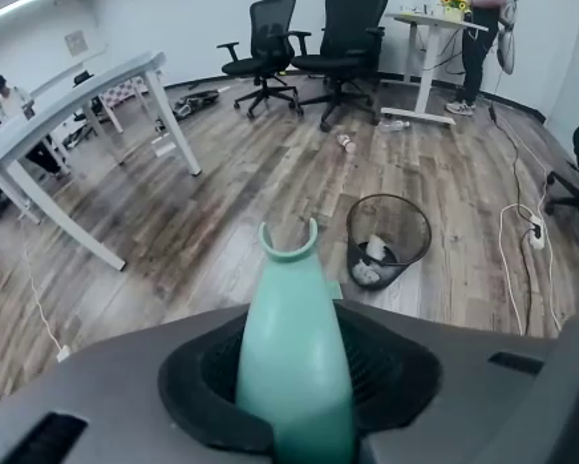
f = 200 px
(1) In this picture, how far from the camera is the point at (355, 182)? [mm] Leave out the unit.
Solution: 971
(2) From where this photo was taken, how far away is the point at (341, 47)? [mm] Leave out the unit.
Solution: 1126
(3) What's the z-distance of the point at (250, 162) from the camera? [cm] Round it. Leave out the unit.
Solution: 118
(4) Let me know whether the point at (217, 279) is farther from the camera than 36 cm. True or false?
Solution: true
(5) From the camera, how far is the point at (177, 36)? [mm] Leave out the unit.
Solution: 2182
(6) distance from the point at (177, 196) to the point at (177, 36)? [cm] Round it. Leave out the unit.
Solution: 343
